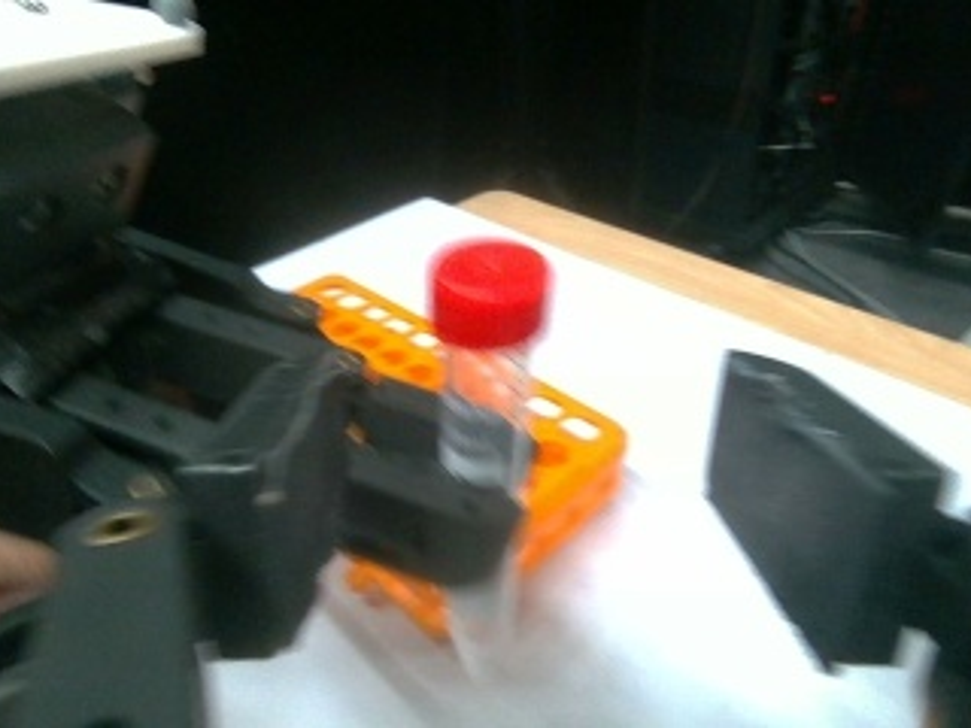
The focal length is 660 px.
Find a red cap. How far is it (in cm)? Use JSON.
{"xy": [490, 295], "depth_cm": 10.2}
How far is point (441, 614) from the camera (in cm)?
26.1
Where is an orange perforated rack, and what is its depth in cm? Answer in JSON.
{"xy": [371, 326], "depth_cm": 39.3}
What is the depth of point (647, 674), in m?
0.260
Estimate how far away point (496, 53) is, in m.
1.539
